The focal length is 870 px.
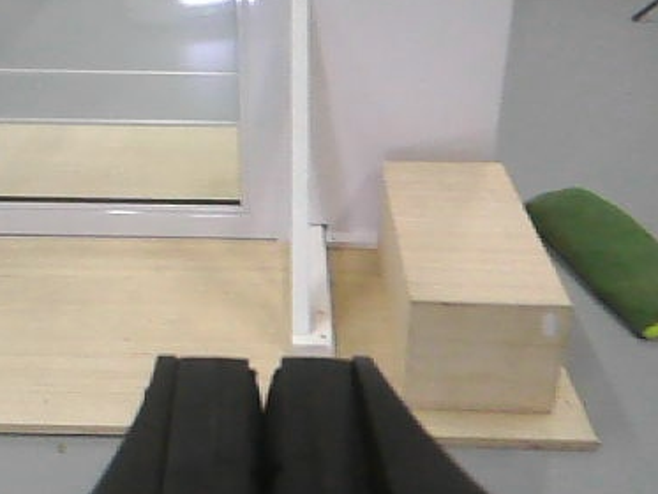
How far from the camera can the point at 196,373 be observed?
0.130 m

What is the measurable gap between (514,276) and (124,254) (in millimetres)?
813

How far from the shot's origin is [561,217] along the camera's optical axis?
191.7cm

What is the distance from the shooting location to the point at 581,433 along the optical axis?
141.6 cm

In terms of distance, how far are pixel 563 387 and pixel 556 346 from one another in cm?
15.1

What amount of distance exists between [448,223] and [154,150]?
64.4 centimetres

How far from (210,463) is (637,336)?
5.486ft

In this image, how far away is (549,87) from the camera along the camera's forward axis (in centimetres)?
276.9

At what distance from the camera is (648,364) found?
5.270ft

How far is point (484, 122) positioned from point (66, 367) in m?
0.920

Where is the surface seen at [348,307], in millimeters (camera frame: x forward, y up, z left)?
(1679, -115, -37)

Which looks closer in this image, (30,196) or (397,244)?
(397,244)

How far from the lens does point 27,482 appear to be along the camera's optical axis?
1.307m

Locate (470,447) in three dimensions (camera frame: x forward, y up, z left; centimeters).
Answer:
(140.5, -30.8, -21.7)

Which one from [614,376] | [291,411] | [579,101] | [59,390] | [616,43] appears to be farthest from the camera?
[616,43]

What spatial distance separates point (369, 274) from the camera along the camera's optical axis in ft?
5.836

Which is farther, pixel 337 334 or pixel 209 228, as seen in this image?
pixel 209 228

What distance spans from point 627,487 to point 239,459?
136.3cm

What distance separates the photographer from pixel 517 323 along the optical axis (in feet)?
4.470

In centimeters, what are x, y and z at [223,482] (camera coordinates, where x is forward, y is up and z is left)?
(10.4, -2.7, 1.2)

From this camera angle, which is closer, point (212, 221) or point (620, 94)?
point (212, 221)

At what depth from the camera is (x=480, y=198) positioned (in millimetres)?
1628

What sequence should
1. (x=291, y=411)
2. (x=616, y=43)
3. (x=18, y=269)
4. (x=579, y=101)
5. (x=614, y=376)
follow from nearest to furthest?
1. (x=291, y=411)
2. (x=614, y=376)
3. (x=18, y=269)
4. (x=579, y=101)
5. (x=616, y=43)
